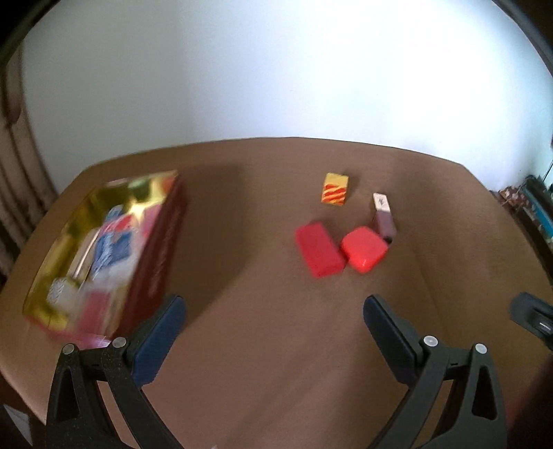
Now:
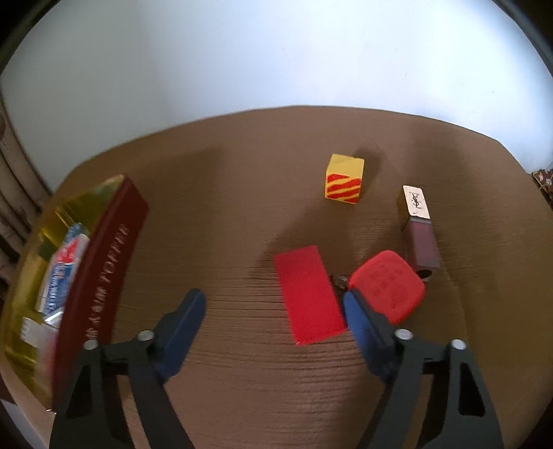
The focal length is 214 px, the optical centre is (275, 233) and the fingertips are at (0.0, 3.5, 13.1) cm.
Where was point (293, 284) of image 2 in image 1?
[307, 243]
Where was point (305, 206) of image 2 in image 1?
[308, 206]
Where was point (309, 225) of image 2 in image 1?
[312, 216]
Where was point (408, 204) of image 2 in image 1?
[376, 204]
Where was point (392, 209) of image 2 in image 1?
[366, 208]
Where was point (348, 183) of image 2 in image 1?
[338, 190]
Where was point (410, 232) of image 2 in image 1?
[377, 219]
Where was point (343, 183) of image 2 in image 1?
[334, 190]
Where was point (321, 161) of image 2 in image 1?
[318, 177]
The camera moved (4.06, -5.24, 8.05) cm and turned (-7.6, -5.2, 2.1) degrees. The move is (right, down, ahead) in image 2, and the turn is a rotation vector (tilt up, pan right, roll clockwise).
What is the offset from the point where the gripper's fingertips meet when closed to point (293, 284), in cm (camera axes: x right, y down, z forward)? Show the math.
Same point in image 1: (307, 243)
Lens distortion: small
With the camera's turn undone = (307, 243) rotated by (7.6, 5.2, -2.1) degrees = (327, 213)
Parallax in y = 213 - 284 = -71 px
Pixels from centre = 213 - 233 = -20 px
Depth = (focal length × move down - pixels from centre × move ahead) / parallax = (214 × (-5.24) - (-20) × 8.05) / (-71) = (-1121.36 - (-161)) / (-71) = -960.36 / (-71) = 13.5 cm
Right of the camera = (x - centre x) × depth / focal length = (293 - 275) × 13.5 / 214 = 1.1 cm
Down from the camera = (y - centre y) × depth / focal length = (284 - 233) × 13.5 / 214 = 3.2 cm
Offset = (right, down, depth) - fingertips = (1.1, 3.2, 13.5) - (0.0, 3.5, 13.1) = (1.1, -0.3, 0.4) cm
Is that point where the fingertips would close? yes
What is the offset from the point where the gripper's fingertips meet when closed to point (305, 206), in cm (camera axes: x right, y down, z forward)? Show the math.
Same point in image 1: (308, 206)
Lens distortion: small
With the camera's turn undone = (308, 206) rotated by (7.6, 5.2, -2.1) degrees = (328, 174)
Parallax in y = 174 - 206 = -32 px
Pixels from centre = 174 - 233 = -59 px
Depth = (focal length × move down - pixels from centre × move ahead) / parallax = (214 × (-5.24) - (-59) × 8.05) / (-32) = (-1121.36 - (-474.95)) / (-32) = -646.41 / (-32) = 20.2 cm
Right of the camera = (x - centre x) × depth / focal length = (305 - 275) × 20.2 / 214 = 2.8 cm
Down from the camera = (y - centre y) × depth / focal length = (206 - 233) × 20.2 / 214 = -2.5 cm
Offset = (right, down, depth) - fingertips = (2.8, -2.5, 20.2) - (0.0, 3.5, 13.1) = (2.8, -6.0, 7.1) cm
Is that point where the fingertips would close? no
